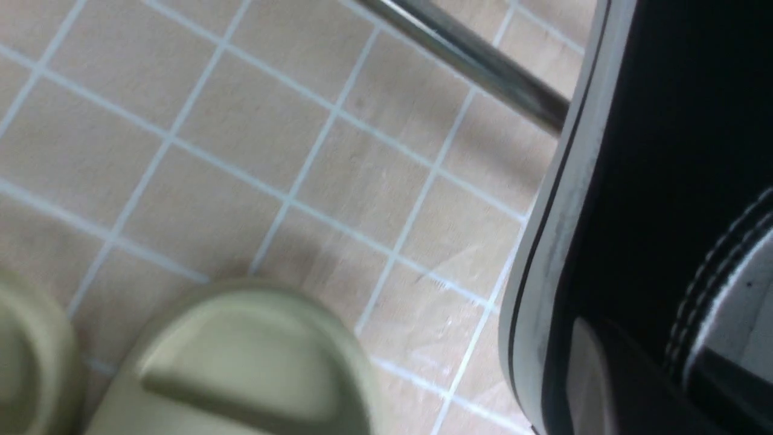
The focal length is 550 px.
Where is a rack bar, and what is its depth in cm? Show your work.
Position in the image: (471, 54)
Opposite edges: (455, 69), (479, 35)
Size in the image = √((479 − 455)² + (69 − 35)²) = 42 px
Actual size ≈ 1.2 cm
Depth = focal length × actual size ÷ size in the image = 550 × 1.2 ÷ 42 = 15.7 cm
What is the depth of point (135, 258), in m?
0.195
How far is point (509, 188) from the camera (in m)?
0.236
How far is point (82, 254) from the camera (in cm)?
19.0
